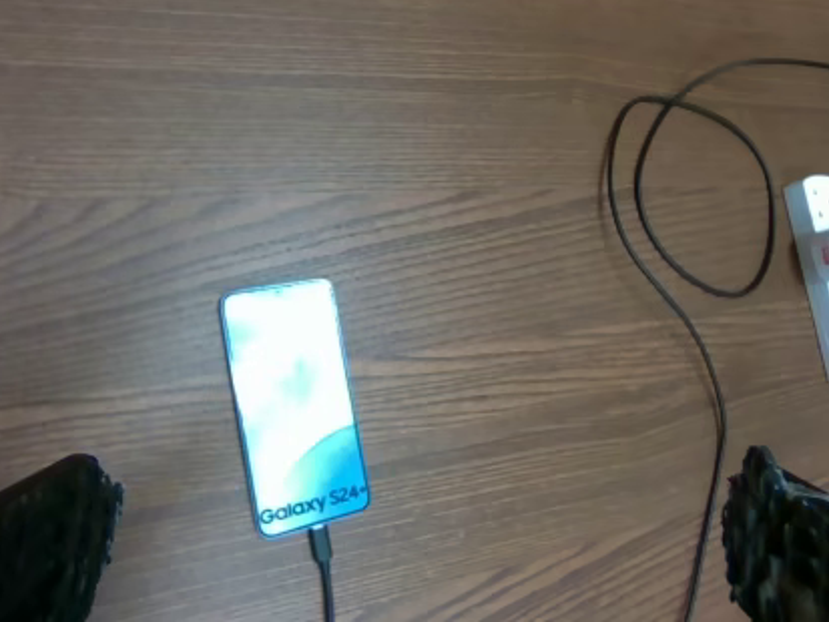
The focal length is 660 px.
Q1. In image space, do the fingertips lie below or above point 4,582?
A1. Above.

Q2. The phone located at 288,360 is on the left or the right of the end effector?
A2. Left.

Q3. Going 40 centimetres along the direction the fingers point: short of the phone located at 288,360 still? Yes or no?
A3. No.

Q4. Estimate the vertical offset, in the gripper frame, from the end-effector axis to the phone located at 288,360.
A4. 17.6 centimetres down.

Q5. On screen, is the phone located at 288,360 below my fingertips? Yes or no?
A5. No.

